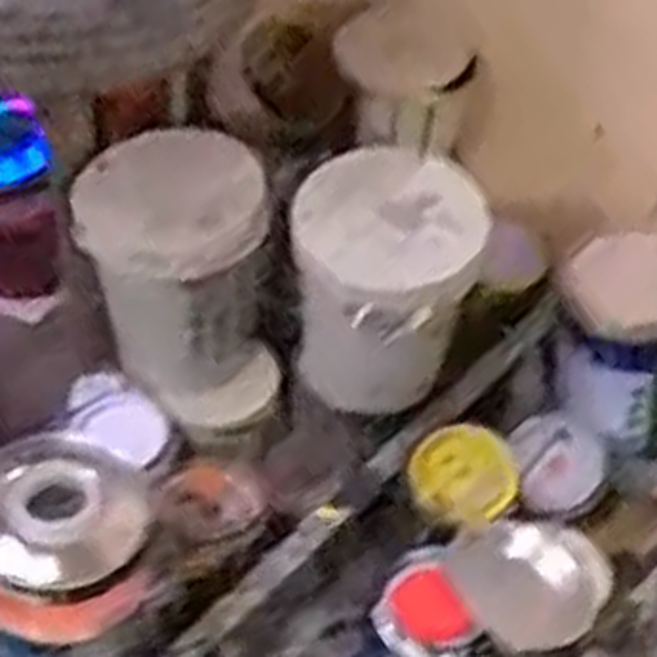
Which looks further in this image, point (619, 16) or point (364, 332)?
point (619, 16)

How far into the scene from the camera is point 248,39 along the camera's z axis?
103.7cm

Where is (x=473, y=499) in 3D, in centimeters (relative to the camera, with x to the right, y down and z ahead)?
(9.0, 10.6, 89.1)

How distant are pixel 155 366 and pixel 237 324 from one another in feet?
0.198

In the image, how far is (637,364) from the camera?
95.3 centimetres

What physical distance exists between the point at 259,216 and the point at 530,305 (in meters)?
0.254

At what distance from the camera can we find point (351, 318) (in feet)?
2.796

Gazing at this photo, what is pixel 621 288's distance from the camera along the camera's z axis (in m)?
0.950

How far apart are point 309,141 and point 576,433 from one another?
1.062 feet

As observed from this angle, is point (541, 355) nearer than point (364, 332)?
No

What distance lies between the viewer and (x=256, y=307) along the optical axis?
96.1cm

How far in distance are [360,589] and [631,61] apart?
405 millimetres

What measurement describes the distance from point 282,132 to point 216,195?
22.6 centimetres

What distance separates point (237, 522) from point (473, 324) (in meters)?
0.253

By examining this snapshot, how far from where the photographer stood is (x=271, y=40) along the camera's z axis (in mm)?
1062

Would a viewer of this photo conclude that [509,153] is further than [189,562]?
Yes

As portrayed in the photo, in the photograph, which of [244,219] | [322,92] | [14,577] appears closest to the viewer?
[14,577]

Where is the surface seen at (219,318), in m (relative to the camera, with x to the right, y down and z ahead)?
(-0.069, -0.006, 0.945)

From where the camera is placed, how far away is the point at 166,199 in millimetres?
931

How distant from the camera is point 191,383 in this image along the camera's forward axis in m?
0.975

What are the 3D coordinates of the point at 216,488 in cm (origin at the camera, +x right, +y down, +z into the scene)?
(-7.0, 10.0, 91.0)

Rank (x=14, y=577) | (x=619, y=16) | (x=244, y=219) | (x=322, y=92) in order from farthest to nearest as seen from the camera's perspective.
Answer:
(x=322, y=92), (x=619, y=16), (x=244, y=219), (x=14, y=577)

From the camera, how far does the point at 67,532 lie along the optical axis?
79.7 cm
